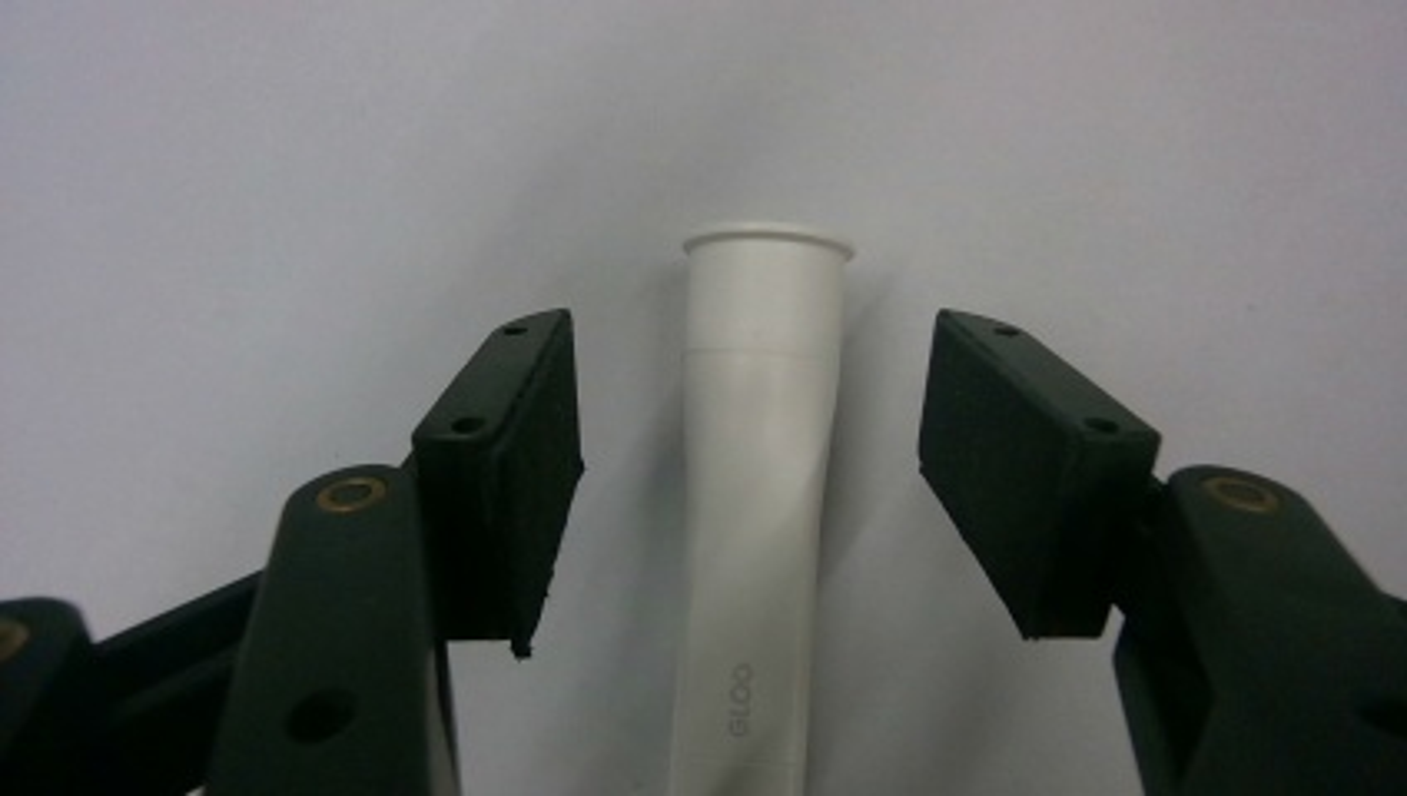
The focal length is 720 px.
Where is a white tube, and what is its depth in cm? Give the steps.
Position in the image: (754, 499)
Opposite edges: (686, 508), (819, 512)
Size in pixels = √((819 − 686)² + (512 − 508)²) = 133 px
True size ≈ 2.0 cm
Depth = focal length × true size / size in pixels = 720 × 2.0 / 133 = 10.8 cm
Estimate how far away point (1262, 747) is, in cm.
4.8
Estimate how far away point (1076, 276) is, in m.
0.123
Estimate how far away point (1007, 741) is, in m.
0.120
